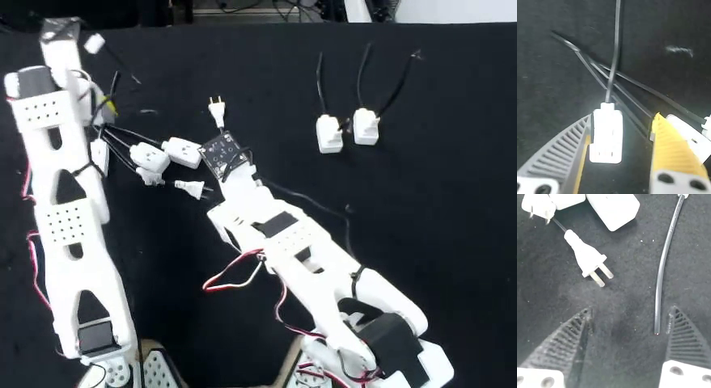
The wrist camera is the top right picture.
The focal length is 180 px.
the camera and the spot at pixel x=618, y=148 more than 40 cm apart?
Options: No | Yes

No

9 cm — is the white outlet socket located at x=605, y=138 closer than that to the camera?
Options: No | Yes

No

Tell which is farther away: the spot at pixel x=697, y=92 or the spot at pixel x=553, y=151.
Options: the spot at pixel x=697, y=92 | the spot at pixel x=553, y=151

the spot at pixel x=697, y=92

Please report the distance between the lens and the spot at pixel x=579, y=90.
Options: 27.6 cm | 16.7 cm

16.7 cm

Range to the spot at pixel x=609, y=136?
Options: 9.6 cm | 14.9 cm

14.9 cm

